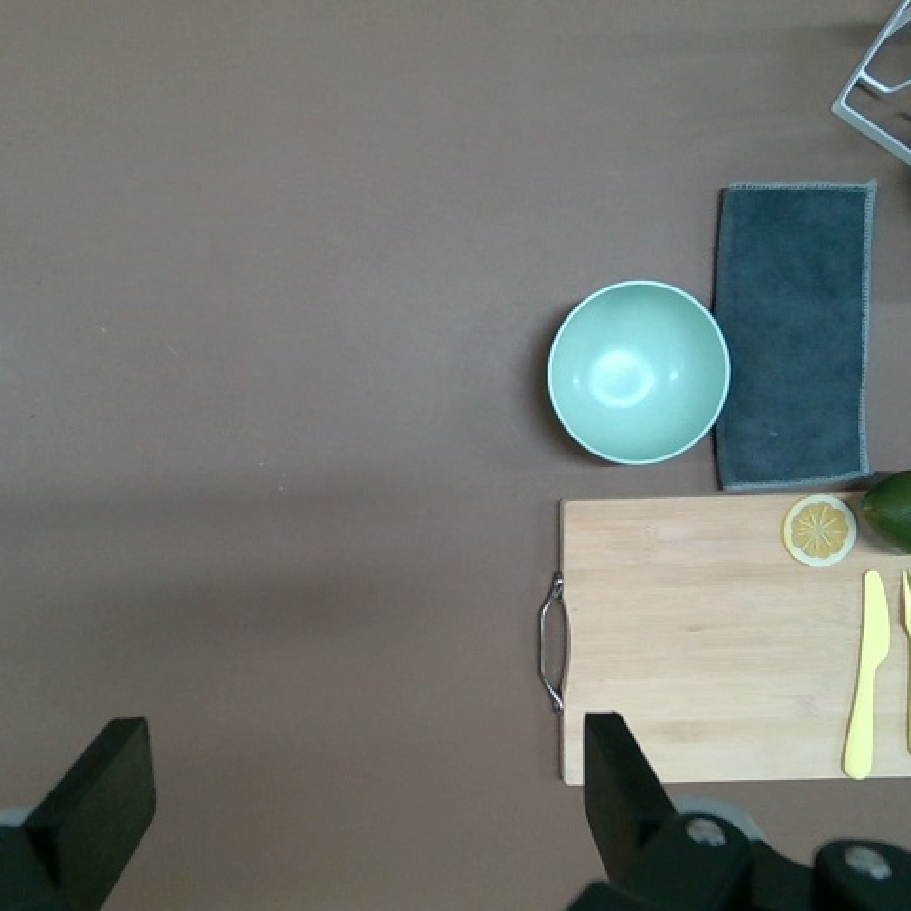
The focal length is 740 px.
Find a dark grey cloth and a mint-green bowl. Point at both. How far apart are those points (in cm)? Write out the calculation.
Dark grey cloth: at (792, 336), depth ≈ 58.0 cm
Mint-green bowl: at (640, 372), depth ≈ 57.4 cm
Offset across the image ≈ 12.7 cm
Depth offset = 58.0 − 57.4 = 0.6 cm
Straight-line distance = √(offset across the image² + depth offset²) = √(12.7² + 0.6²) = 12.7 cm
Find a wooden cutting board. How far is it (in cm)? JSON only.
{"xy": [699, 636], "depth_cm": 59.2}
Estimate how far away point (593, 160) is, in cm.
57.2
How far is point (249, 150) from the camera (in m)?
0.571
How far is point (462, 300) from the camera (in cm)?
58.0
